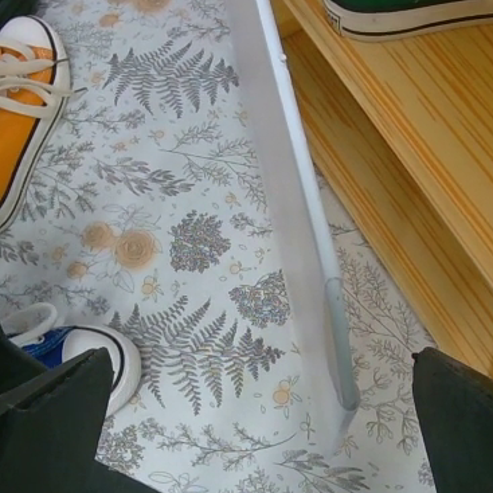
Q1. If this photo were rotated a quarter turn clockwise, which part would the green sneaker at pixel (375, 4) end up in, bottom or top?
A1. bottom

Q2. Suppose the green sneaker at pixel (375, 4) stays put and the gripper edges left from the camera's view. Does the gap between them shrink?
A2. no

